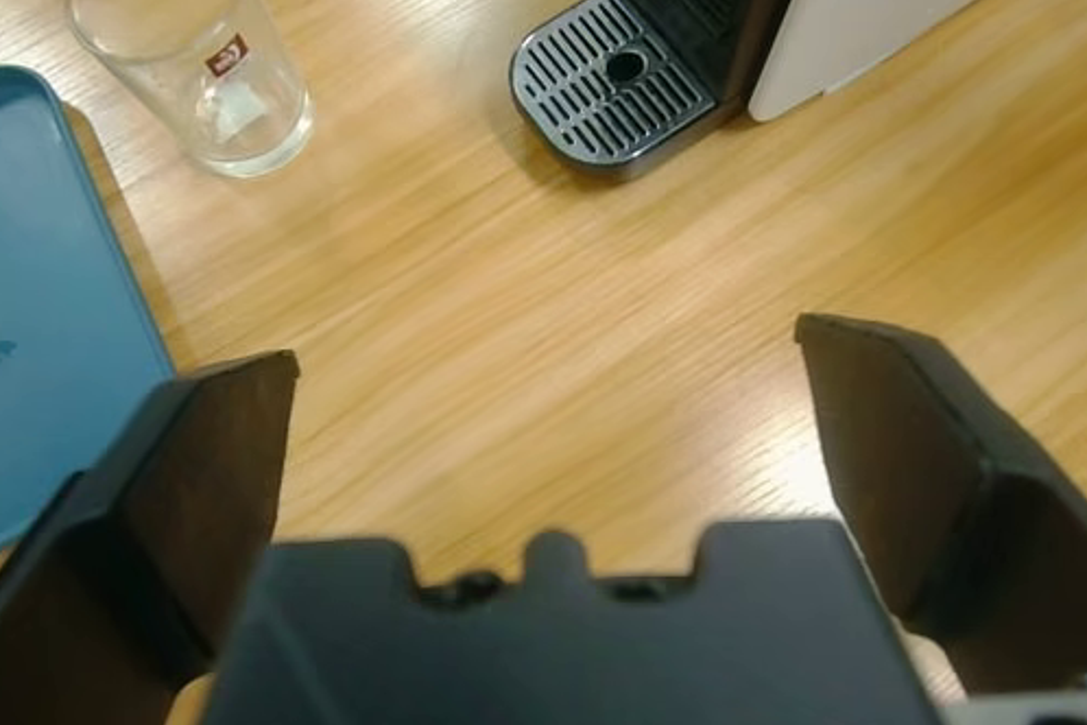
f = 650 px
1. If the camera pans steadily, which direction, right or left, makes the red logo drop out of view soonest? Return JSON.
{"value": "right"}
2. Of the two upright gridlines in a rule-of-thirds overlay, which one, right or left, is closer to the red logo? Return JSON.
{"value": "left"}
